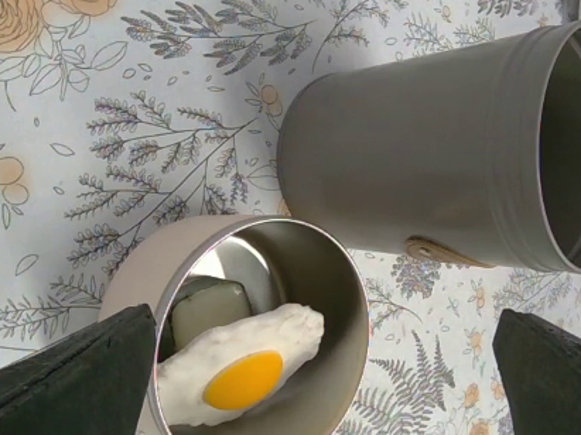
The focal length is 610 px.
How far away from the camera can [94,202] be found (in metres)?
0.278

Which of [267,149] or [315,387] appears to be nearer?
[315,387]

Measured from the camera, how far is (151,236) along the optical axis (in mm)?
283

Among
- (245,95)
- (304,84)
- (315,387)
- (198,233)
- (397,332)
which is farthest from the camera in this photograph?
(397,332)

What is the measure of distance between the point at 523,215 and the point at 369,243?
106 mm

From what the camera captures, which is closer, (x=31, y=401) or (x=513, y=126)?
(x=31, y=401)

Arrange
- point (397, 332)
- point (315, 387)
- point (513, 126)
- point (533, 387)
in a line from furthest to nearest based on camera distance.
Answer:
point (397, 332)
point (315, 387)
point (513, 126)
point (533, 387)

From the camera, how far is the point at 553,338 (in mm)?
112

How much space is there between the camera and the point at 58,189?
26.9cm

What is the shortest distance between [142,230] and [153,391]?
3.47 inches

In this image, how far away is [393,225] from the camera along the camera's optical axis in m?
0.290

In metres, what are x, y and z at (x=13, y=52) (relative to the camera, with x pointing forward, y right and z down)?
(0.257, -0.111, -0.066)

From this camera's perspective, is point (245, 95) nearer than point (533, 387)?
No

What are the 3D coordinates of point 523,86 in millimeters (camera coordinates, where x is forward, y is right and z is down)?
(223, 87, -49)

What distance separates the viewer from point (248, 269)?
32.2 centimetres

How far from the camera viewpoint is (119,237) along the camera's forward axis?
0.286 m

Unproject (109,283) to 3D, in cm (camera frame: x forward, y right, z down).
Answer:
(28.2, -8.2, 3.0)

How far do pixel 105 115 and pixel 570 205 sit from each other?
226mm

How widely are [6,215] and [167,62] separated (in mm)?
102

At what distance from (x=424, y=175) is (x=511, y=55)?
59mm

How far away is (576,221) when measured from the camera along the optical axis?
0.286m

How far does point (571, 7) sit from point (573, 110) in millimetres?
296

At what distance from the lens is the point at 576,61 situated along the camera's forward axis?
0.278m
